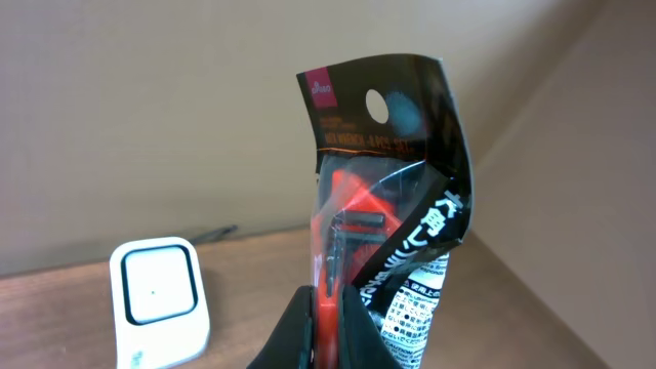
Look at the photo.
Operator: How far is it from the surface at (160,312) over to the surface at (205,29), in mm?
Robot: 289
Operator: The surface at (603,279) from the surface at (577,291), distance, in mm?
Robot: 58
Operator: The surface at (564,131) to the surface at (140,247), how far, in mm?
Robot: 825
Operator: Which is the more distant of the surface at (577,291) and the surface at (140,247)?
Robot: surface at (577,291)
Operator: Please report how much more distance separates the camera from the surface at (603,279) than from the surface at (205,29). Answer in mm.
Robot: 366
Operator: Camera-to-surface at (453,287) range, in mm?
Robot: 683
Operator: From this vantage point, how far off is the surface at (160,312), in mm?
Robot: 346
